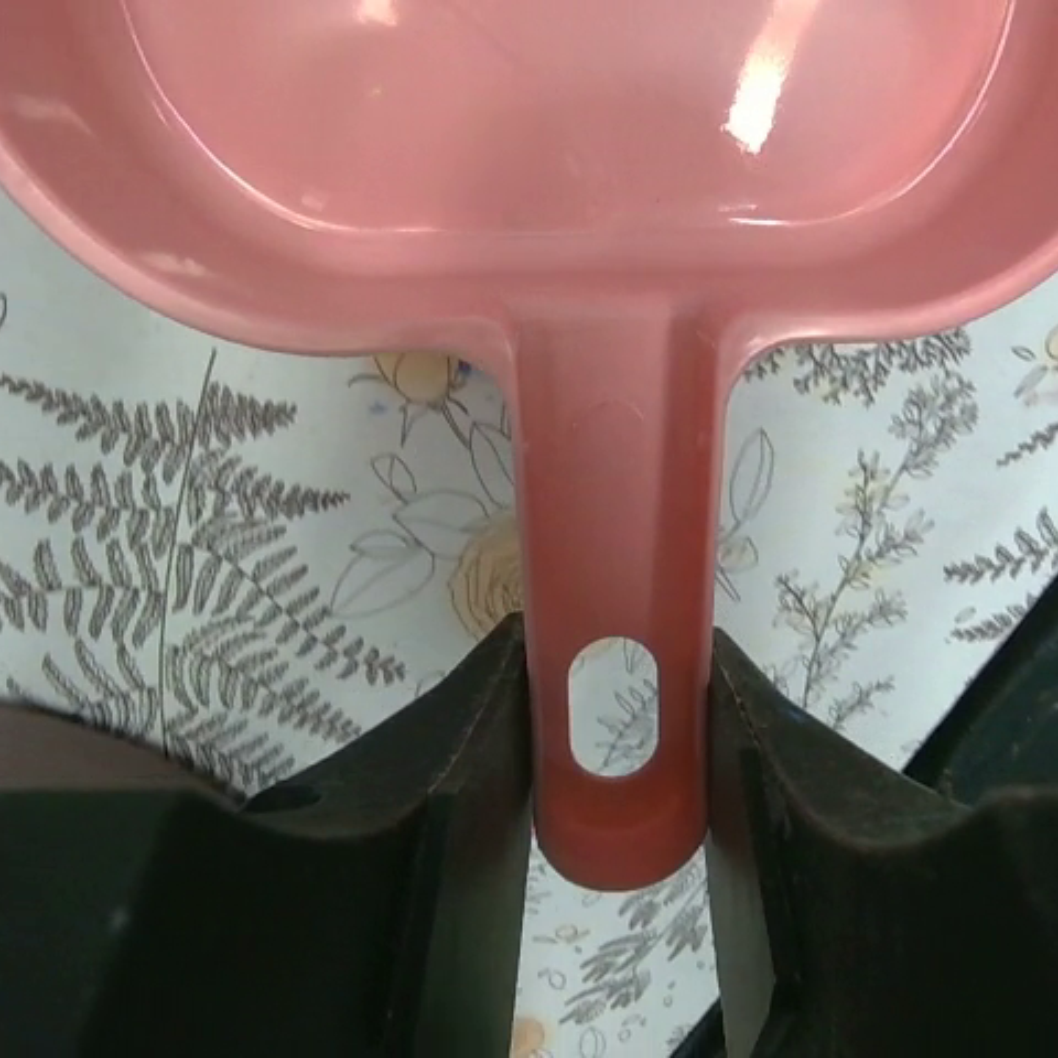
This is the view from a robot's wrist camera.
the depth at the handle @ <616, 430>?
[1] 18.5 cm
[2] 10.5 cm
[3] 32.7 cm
[2]

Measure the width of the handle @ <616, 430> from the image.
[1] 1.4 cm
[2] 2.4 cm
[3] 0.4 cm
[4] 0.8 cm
[2]

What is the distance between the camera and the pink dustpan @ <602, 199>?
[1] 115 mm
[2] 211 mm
[1]

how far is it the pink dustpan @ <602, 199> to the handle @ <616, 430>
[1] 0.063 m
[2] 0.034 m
[2]

